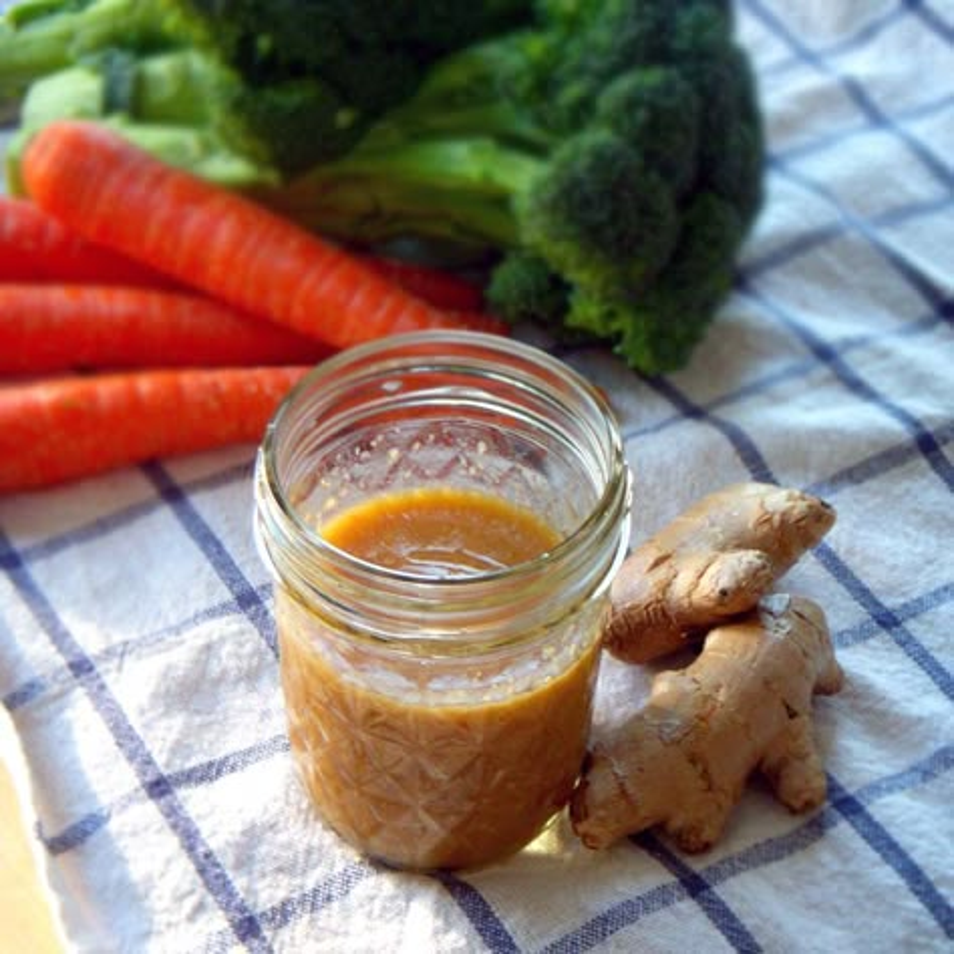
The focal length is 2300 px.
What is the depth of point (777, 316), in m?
0.599
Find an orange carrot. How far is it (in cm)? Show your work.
Location: (212, 238)
Edges: (27, 149), (457, 327)
Apparent size = sqrt((457 - 27)^2 + (327 - 149)^2) = 465 px
Physical size ≈ 12.3 cm
Depth = focal length * physical size / apparent size = 2300 * 12.3 / 465 = 60.8 cm
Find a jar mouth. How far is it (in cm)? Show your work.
Location: (421, 363)
Edges: (256, 488), (618, 443)
Apparent size = sqrt((618 - 256)^2 + (488 - 443)^2) = 365 px
Physical size ≈ 7.1 cm
Depth = focal length * physical size / apparent size = 2300 * 7.1 / 365 = 44.7 cm
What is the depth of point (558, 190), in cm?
56.0
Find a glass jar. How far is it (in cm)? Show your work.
Location: (429, 647)
Edges: (433, 868), (445, 333)
Apparent size = sqrt((445 - 433)^2 + (868 - 333)^2) = 535 px
Physical size ≈ 10.5 cm
Depth = focal length * physical size / apparent size = 2300 * 10.5 / 535 = 45.1 cm
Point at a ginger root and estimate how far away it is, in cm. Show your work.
Location: (715, 733)
Edges: (586, 844), (828, 634)
Apparent size = sqrt((828 - 586)^2 + (844 - 634)^2) = 320 px
Physical size ≈ 6.5 cm
Depth = focal length * physical size / apparent size = 2300 * 6.5 / 320 = 46.7 cm
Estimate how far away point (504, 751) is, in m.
0.444
